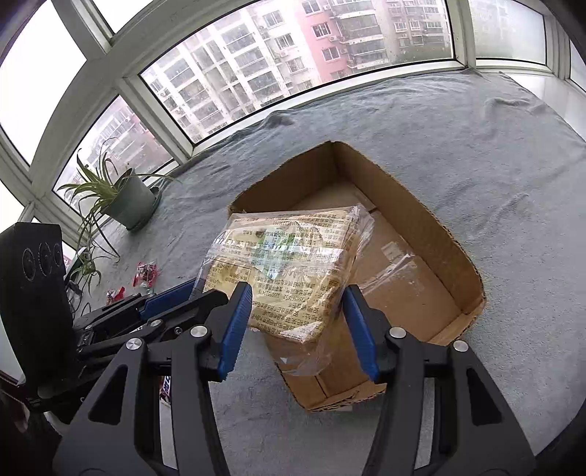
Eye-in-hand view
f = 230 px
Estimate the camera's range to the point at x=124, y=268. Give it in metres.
0.444 m.
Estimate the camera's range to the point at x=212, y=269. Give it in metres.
0.161 m.
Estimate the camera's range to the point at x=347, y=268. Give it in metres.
0.119 m.
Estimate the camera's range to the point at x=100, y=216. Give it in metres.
0.717 m.
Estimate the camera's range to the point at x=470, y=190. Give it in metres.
0.226 m.
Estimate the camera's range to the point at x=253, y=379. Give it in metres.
0.209 m.
